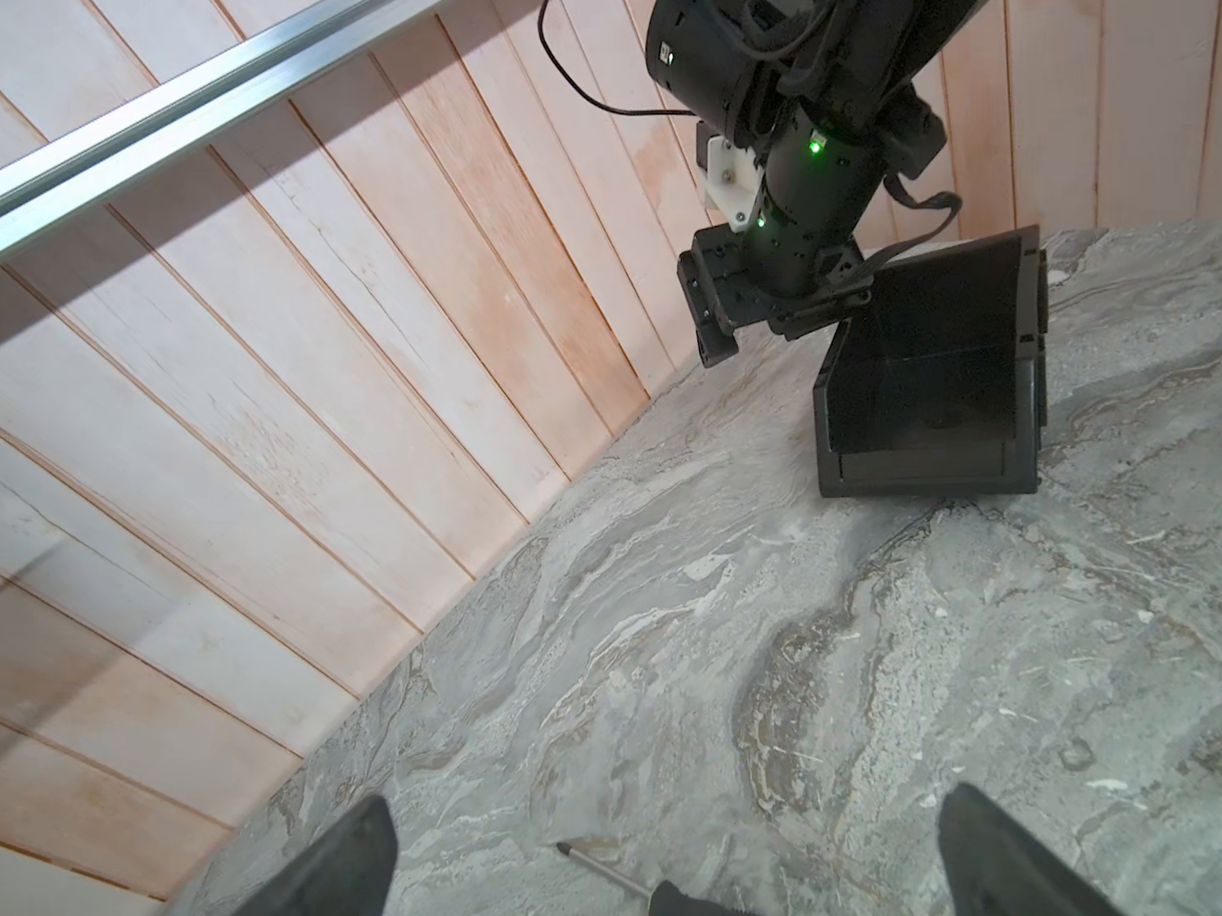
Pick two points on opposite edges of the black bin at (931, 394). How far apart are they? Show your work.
Actual size ≈ 12.7 cm
Opposite edges: (824, 362), (1043, 360)
Size in the image = √((1043 − 824)² + (362 − 360)²) = 219 px
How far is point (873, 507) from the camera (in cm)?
36.6
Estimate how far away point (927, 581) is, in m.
0.315
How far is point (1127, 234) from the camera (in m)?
0.435
